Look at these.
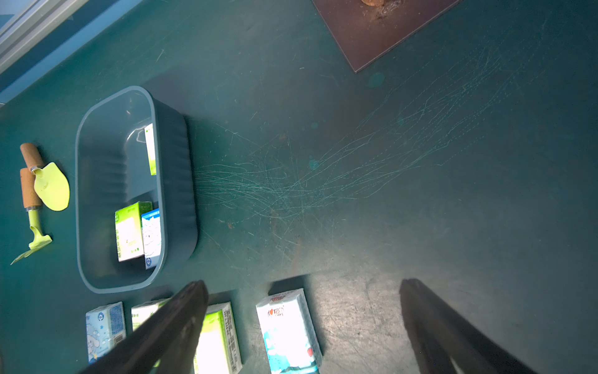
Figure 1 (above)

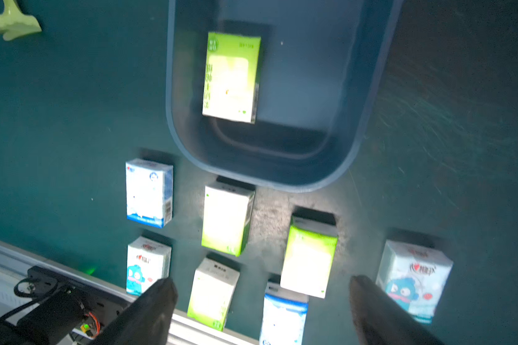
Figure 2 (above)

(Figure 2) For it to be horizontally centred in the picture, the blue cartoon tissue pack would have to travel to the left.
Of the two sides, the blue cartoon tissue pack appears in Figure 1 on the left.
